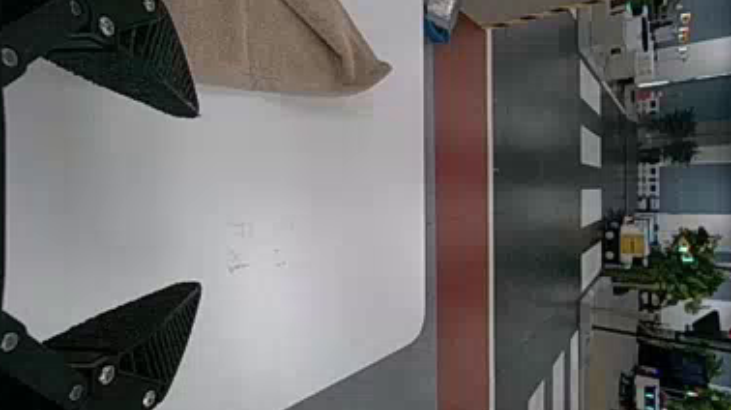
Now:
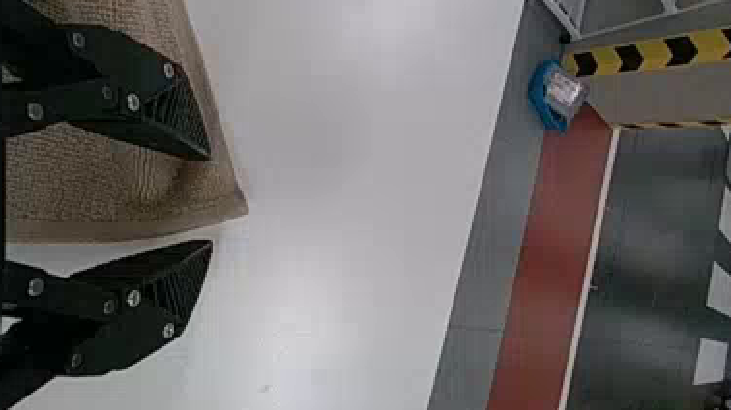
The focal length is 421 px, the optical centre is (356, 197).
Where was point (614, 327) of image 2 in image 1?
[517, 198]
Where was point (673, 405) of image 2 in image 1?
[570, 247]
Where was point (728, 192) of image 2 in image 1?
[582, 64]
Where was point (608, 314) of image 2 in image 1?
[510, 188]
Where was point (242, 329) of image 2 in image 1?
[340, 205]
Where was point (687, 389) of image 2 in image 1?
[578, 232]
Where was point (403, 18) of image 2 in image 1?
[367, 16]
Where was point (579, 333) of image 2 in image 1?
[492, 209]
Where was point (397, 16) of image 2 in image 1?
[365, 16]
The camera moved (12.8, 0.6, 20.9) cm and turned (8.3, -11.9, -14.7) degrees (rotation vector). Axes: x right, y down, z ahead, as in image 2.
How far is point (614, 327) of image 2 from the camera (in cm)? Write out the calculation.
Same point in image 1: (517, 198)
Lens distortion: small
Without the rotation = (517, 198) rotated by (-8.3, 11.9, 14.7) degrees = (616, 321)
Shift in y = 321 − 327 = -6 px, too small to triangulate
Depth ≈ 300.4 cm
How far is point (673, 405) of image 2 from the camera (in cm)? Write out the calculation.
Same point in image 1: (570, 247)
Lens distortion: small
Without the rotation = (570, 247) rotated by (-8.3, 11.9, 14.7) degrees = (673, 398)
Shift in y = 398 − 405 = -7 px, too small to triangulate
Depth ≈ 439.1 cm
